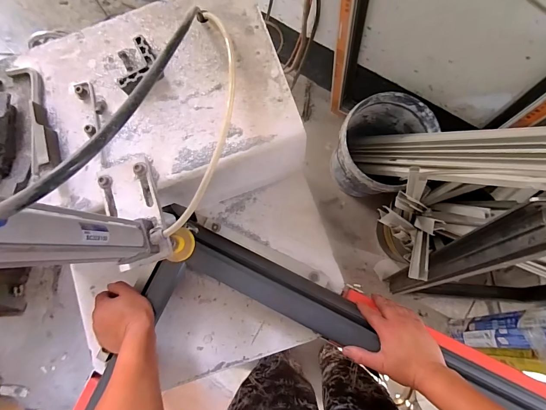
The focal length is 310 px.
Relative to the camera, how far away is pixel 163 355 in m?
0.560

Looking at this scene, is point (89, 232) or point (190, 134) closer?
point (89, 232)

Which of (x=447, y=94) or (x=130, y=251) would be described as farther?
(x=447, y=94)

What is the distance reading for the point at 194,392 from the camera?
4.142 feet

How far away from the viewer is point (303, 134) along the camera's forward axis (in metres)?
0.414

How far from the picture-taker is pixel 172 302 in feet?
1.895

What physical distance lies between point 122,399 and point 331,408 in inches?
19.08

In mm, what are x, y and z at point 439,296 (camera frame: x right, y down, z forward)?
(691, 380, 1268)

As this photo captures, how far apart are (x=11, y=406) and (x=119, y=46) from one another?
1.656 m

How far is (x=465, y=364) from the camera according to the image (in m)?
0.532

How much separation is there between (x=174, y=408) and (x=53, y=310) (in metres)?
0.685

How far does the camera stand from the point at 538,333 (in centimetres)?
83.0

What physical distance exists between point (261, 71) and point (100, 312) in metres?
0.452

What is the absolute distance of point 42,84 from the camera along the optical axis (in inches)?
17.41

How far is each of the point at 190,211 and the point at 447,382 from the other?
0.398m

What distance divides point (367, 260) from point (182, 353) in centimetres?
94.9

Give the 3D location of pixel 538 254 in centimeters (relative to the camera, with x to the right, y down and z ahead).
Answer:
(37.2, 6.9, 43.0)

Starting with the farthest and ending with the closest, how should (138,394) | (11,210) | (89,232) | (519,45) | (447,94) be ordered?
(447,94)
(519,45)
(138,394)
(89,232)
(11,210)

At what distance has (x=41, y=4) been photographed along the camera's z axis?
1.567 m

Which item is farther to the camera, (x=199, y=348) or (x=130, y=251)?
(x=199, y=348)

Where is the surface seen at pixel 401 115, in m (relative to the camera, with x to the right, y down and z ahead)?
(0.460, -0.319, 1.094)

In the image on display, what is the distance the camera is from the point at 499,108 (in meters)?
0.915

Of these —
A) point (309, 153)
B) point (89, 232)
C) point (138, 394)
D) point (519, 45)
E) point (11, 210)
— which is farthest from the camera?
point (309, 153)
